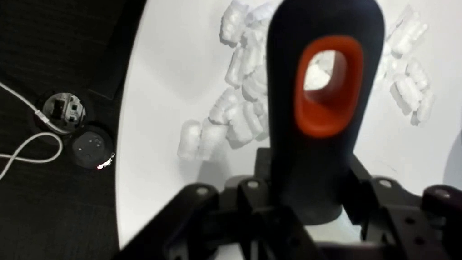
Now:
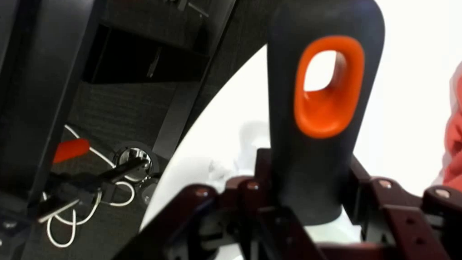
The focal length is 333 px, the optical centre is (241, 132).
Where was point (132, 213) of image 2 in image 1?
[59, 172]
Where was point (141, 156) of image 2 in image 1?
[71, 103]
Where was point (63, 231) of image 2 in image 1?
out of view
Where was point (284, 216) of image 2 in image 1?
on the gripper
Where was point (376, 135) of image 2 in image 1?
out of view
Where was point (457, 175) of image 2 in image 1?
out of view
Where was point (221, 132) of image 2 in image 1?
out of view
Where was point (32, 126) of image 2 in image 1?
out of view
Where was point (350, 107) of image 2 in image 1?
moved
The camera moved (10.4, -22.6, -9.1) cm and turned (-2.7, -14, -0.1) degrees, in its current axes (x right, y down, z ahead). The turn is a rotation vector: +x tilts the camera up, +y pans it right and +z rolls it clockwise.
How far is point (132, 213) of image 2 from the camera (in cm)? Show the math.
In image 1: (59, 172)
Lens distortion: small
Without the rotation = (59, 172) rotated by (2.7, 14, 0.1) degrees = (154, 153)
Shift in y = 153 - 213 = -60 px
Pixels from centre = 153 - 132 = 21 px
Depth = (focal length * move down - pixels from centre * move ahead) / shift = (333 * (-22.6) - 21 * (-9.1)) / (-60) = (-7525.8 - (-191.1)) / (-60) = -7334.7 / (-60) = 122.2 cm
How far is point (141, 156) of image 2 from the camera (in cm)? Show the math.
In image 1: (71, 103)
Lens distortion: small
Without the rotation = (71, 103) rotated by (2.7, 14, 0.1) degrees = (163, 90)
Shift in y = 90 - 156 = -66 px
Pixels from centre = 90 - 132 = -42 px
Depth = (focal length * move down - pixels from centre * move ahead) / shift = (333 * (-22.6) - (-42) * (-9.1)) / (-66) = (-7525.8 - 382.2) / (-66) = -7908 / (-66) = 119.8 cm
